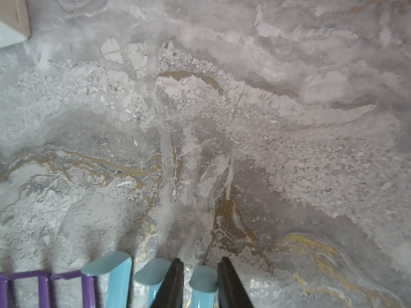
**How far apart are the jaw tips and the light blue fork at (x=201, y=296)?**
Around 29 mm to the light blue fork at (x=201, y=296).

